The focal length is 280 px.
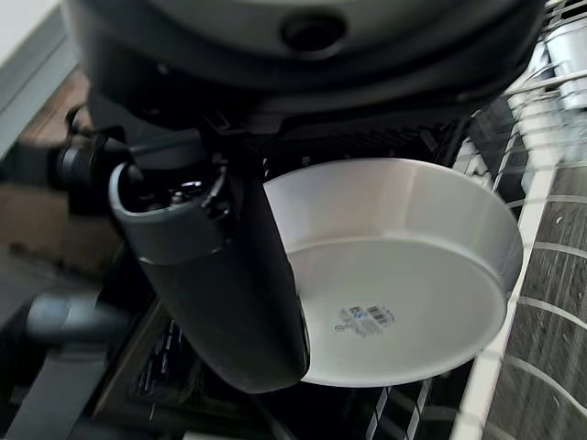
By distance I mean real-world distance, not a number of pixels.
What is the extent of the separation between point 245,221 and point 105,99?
0.036 metres

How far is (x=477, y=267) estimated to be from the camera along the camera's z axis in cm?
11.6

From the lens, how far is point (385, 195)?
0.348ft

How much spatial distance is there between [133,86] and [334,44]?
36 mm

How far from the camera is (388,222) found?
10.4 cm

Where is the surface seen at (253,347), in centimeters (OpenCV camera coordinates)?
(-1.1, 3.5, 8.2)

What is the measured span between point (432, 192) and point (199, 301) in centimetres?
9.1

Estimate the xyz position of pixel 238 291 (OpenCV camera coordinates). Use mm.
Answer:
(-13, 15, 69)

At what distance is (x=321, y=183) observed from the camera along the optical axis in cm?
11.3

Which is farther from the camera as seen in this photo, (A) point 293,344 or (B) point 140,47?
(A) point 293,344

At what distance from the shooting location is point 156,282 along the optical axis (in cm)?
6.8

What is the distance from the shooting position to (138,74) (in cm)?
4.8

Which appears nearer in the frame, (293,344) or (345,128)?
(345,128)

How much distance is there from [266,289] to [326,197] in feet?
0.171

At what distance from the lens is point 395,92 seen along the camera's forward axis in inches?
2.03

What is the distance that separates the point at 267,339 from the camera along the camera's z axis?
81 mm

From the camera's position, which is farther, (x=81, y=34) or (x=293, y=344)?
(x=293, y=344)

